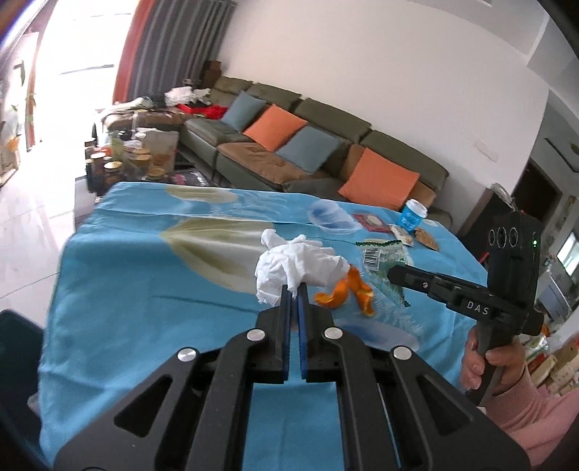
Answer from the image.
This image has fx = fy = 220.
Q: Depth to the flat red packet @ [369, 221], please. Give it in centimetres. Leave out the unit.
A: 46.2
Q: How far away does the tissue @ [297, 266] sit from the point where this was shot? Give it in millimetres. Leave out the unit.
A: 126
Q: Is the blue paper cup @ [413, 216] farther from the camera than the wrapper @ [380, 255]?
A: yes
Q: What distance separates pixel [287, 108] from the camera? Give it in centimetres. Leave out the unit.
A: 189.6
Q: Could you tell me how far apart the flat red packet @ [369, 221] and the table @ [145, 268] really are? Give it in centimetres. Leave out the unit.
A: 42.3
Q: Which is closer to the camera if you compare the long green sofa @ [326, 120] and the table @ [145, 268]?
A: table
